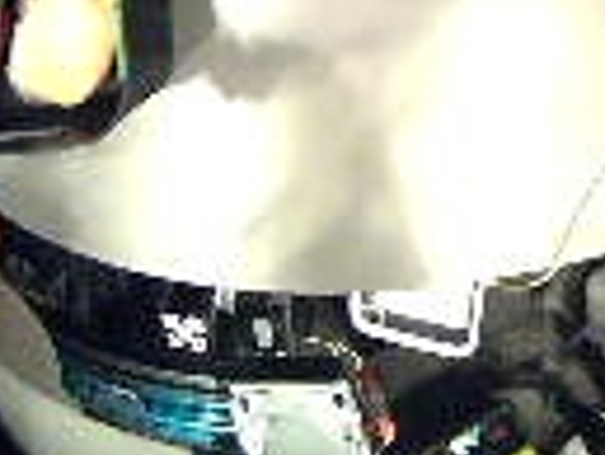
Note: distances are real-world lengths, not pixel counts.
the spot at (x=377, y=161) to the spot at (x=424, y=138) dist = 6.0 cm
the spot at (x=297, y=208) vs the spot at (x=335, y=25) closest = the spot at (x=335, y=25)
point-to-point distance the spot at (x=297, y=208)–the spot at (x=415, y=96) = 17.7 cm
